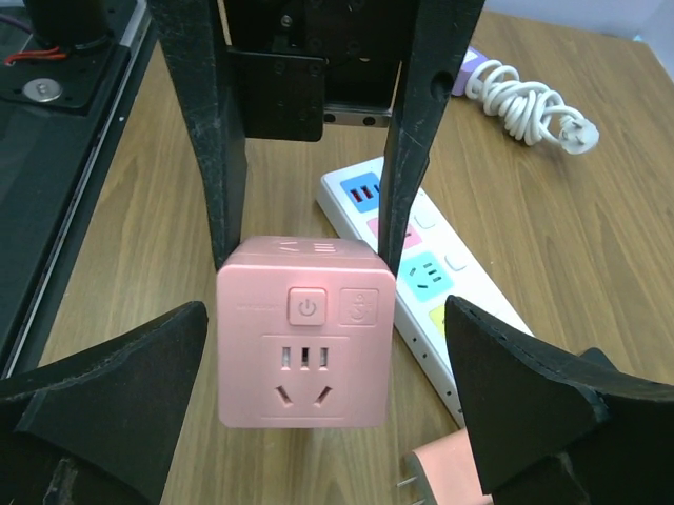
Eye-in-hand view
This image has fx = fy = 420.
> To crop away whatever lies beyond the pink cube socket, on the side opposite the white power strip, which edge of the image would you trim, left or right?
left
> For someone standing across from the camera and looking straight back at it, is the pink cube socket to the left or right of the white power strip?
right
